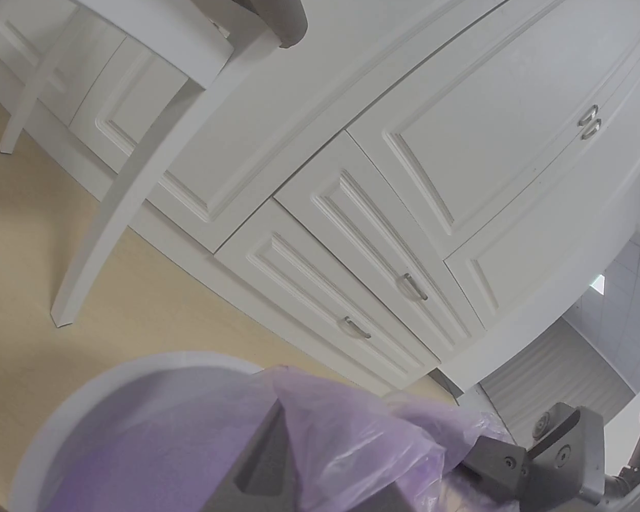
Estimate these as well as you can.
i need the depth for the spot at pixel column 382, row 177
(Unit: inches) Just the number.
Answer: 19.8
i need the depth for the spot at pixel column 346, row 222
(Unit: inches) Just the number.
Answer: 21.2
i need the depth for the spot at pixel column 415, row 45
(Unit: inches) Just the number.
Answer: 15.4
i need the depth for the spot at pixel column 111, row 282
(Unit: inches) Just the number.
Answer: 14.5
